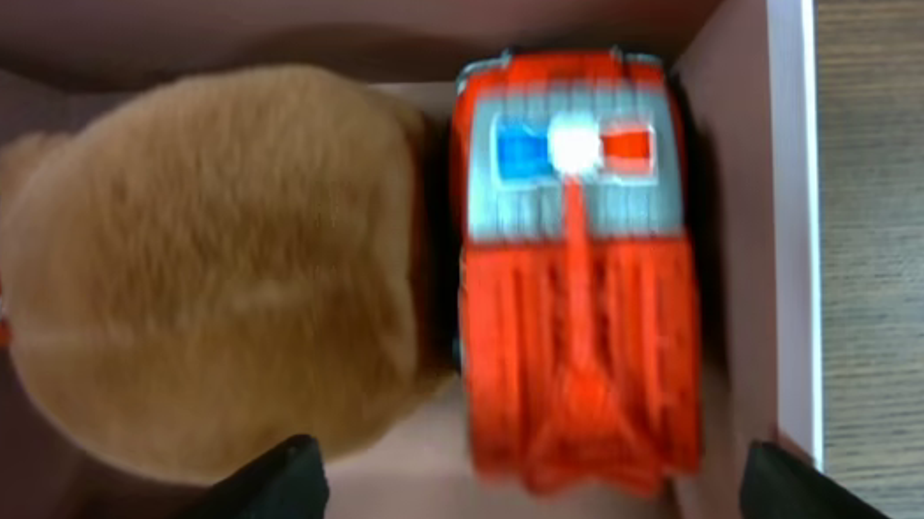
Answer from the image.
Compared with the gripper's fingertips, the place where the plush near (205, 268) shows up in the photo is higher.
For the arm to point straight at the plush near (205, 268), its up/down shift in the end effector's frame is 3cm up.
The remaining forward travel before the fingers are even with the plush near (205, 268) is 2cm.
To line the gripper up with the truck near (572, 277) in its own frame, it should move 1cm right and 2cm up.
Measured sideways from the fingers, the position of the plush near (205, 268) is 6cm left.
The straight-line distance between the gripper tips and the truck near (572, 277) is 3cm.
